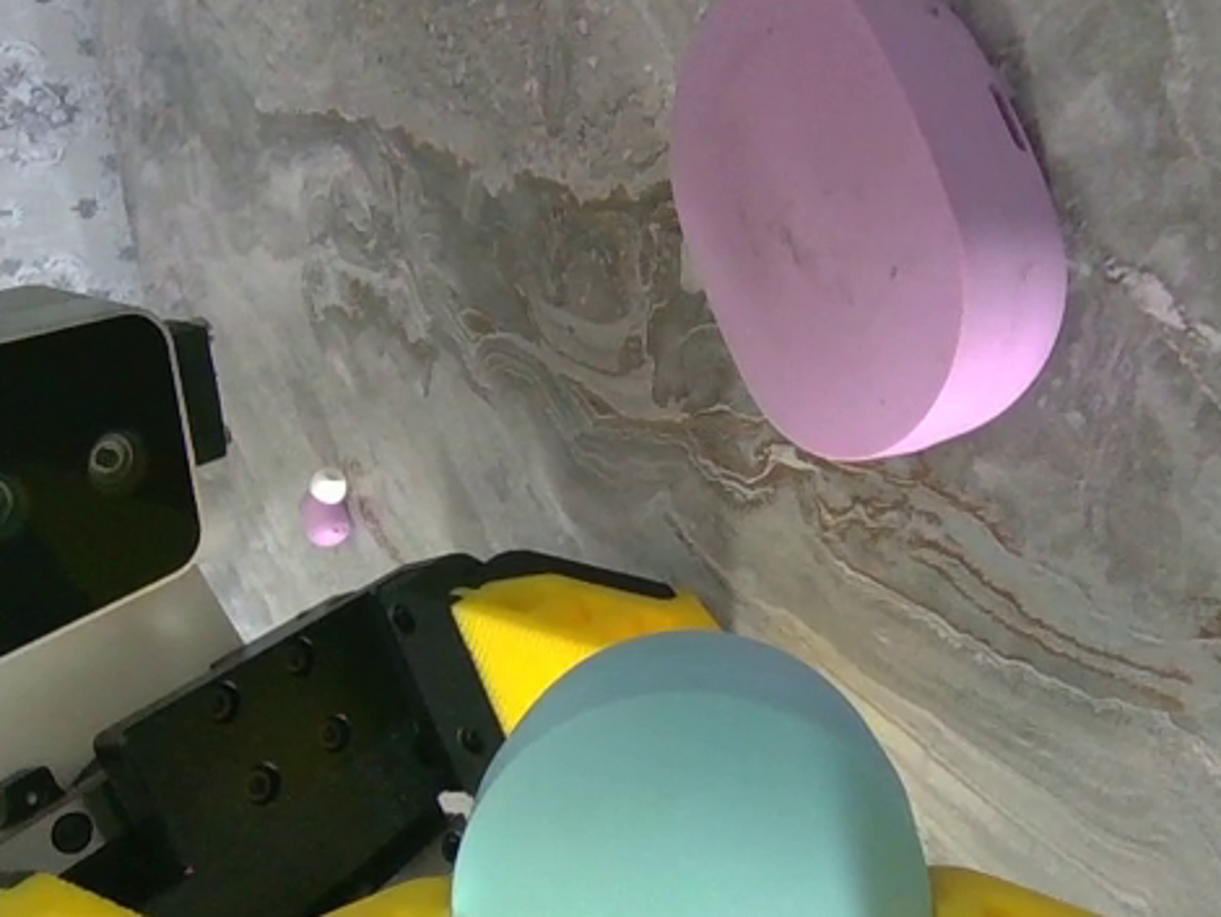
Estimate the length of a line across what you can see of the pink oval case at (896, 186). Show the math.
True size ≈ 4.2 cm
Endpoints: (698, 266), (1024, 136)
Apparent size = √((1024 − 698)² + (266 − 136)²) = 351 px
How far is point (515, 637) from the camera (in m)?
0.172
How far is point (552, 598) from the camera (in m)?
0.178
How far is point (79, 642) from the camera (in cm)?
16.2
